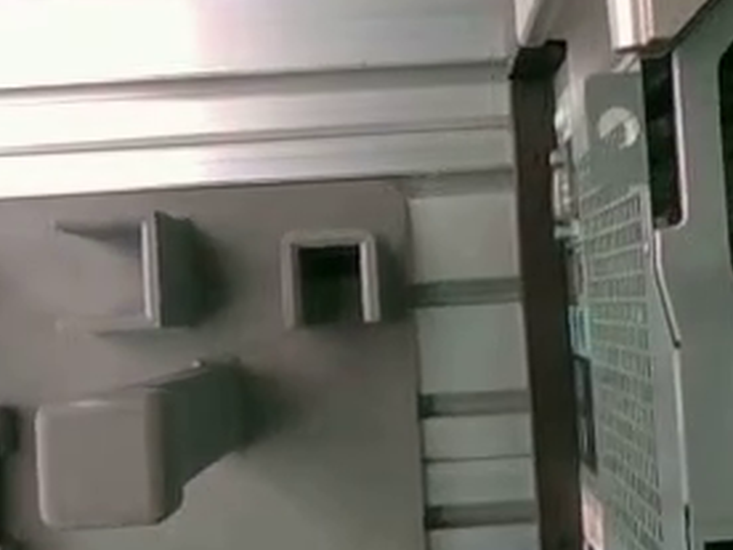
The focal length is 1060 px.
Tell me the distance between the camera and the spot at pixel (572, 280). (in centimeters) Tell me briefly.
The depth is 34.9 centimeters.
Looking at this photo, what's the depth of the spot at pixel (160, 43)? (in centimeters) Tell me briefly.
38.8 centimeters.
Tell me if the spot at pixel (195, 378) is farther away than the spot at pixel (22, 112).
no
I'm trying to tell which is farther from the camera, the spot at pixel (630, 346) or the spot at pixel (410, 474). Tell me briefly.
The spot at pixel (410, 474) is the more distant one.
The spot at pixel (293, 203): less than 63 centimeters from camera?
yes
